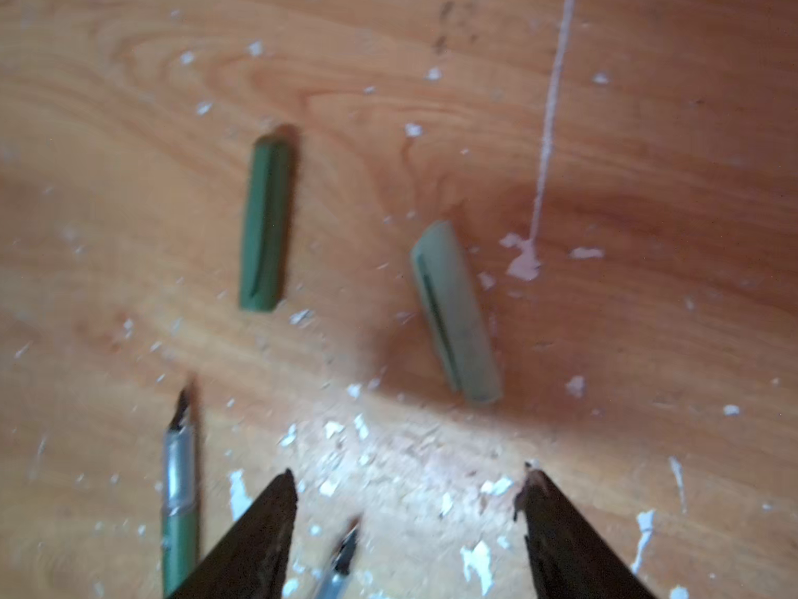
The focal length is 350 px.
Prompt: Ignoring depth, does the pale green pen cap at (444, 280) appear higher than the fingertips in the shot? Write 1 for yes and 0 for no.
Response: 1

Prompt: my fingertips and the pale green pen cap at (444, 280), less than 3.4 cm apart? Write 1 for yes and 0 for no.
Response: 0

